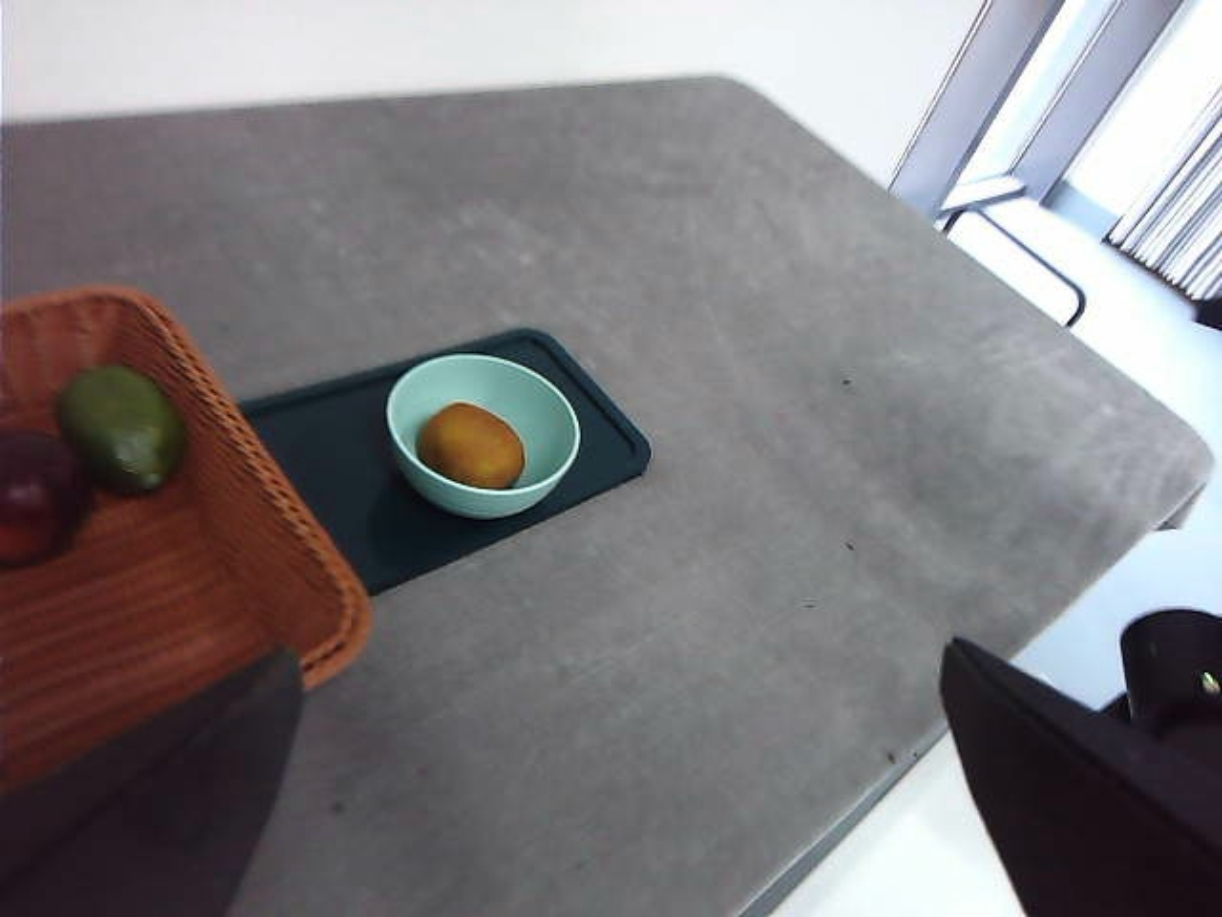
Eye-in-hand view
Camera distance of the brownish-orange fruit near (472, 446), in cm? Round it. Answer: roughly 54cm
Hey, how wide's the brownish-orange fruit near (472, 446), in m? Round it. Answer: roughly 0.07m
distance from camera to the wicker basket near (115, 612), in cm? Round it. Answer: roughly 44cm
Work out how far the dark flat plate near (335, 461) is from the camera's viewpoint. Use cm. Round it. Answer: roughly 56cm
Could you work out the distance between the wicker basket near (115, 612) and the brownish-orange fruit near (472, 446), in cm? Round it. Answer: roughly 21cm
